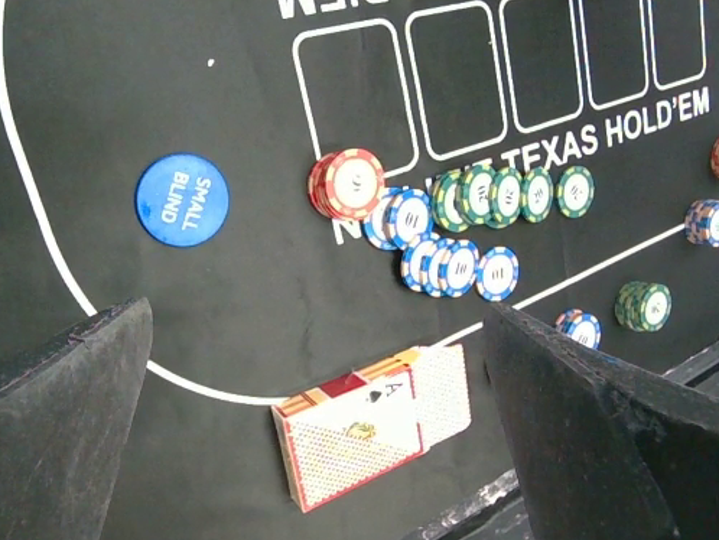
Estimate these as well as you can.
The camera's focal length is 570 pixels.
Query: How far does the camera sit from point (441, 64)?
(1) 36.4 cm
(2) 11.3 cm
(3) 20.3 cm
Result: 1
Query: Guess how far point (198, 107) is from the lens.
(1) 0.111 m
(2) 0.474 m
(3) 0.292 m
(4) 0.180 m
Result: 3
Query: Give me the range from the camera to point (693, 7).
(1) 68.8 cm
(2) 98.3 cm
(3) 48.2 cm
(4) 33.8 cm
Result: 3
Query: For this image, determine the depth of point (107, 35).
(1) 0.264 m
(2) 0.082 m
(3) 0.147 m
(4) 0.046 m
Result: 1
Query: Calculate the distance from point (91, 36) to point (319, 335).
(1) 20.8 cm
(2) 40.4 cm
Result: 1
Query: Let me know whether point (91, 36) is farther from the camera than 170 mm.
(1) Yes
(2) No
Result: 1
